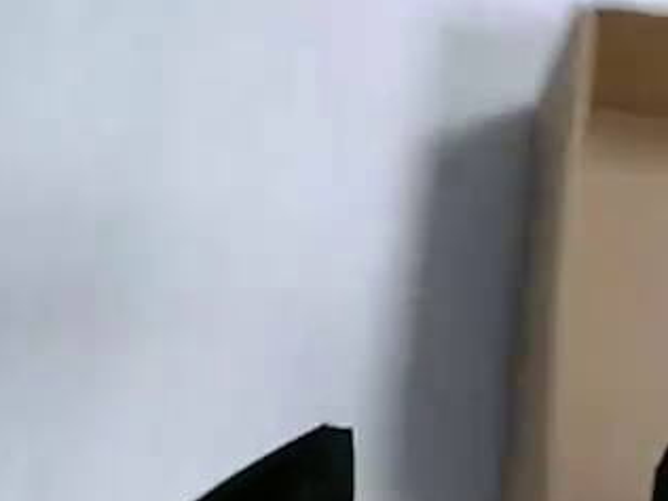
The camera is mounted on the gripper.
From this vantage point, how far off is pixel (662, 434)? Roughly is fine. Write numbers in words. Twenty-eight centimetres.
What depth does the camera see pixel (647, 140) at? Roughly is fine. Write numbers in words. Thirty-two centimetres.
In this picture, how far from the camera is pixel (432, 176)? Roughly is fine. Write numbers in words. Thirty-one centimetres.
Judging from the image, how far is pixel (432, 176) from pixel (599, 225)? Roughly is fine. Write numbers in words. Six centimetres.
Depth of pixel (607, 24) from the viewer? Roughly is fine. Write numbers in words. Twenty-eight centimetres.
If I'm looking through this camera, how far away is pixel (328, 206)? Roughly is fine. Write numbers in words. Thirty-one centimetres.
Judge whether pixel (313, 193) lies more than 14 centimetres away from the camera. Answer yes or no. Yes.
